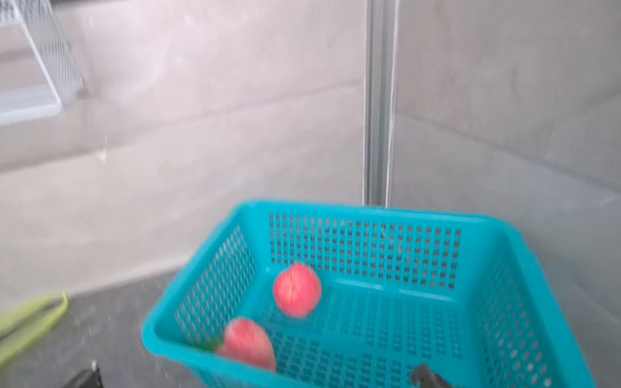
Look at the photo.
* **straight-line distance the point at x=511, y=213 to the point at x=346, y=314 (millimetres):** 226
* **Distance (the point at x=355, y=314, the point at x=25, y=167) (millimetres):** 503
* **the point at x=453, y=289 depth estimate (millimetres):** 433
